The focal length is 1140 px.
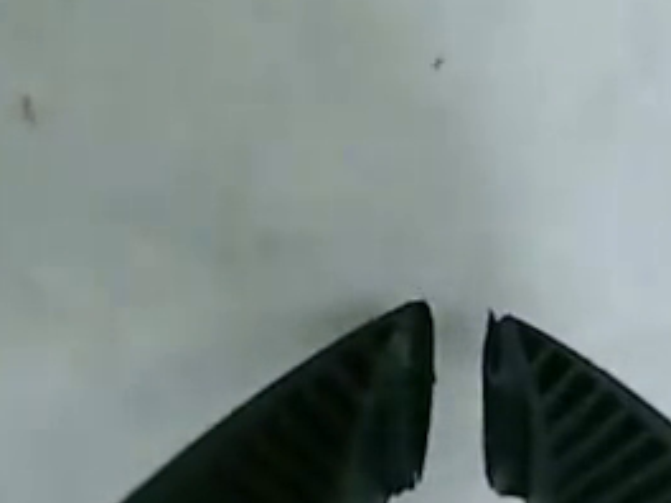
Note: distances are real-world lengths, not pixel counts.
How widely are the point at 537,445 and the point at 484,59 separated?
0.140 ft

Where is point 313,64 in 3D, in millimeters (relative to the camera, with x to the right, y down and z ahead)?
(-2, -20, 126)

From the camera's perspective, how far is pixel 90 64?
0.417 ft

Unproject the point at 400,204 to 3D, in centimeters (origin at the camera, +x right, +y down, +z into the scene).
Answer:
(0.7, -0.5, 13.0)

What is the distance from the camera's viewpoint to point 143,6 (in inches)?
4.90

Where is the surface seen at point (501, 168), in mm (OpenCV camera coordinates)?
(18, -9, 127)

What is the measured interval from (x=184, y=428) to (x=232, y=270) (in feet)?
0.069

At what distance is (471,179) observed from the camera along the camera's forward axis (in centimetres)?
12.9

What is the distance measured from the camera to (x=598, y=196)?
12.9 cm

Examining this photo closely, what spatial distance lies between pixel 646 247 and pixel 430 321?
27 millimetres

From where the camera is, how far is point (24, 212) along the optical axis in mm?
133

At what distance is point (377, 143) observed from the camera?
0.128 meters

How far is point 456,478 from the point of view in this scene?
0.143 metres

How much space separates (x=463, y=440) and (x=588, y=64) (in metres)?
0.049

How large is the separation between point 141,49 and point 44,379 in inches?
1.60

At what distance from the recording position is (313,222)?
5.19 inches

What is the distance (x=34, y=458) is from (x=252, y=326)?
1.20 inches

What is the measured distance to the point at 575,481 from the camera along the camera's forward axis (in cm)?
10.4
